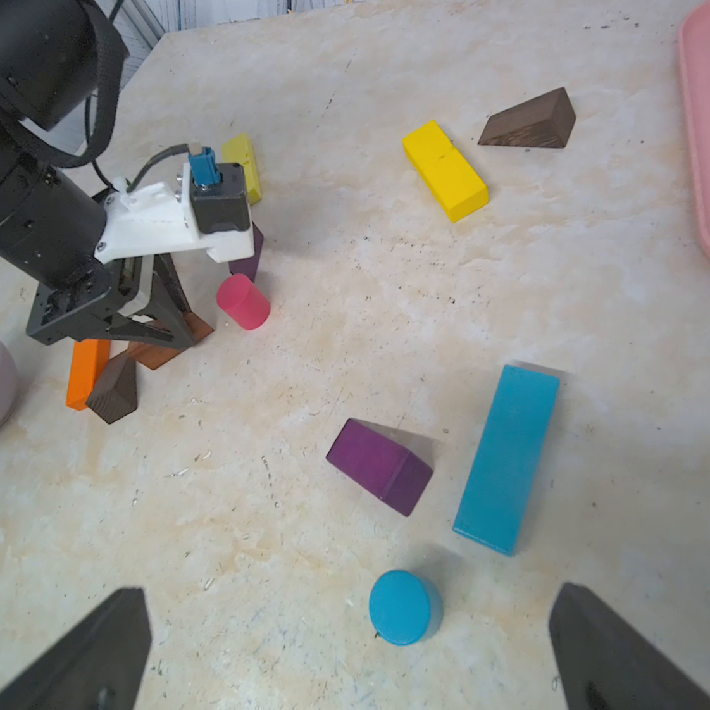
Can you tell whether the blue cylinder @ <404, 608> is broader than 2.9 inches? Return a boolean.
False
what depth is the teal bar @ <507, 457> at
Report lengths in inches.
8.6 inches.
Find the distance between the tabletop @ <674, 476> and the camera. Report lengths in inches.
7.9 inches.
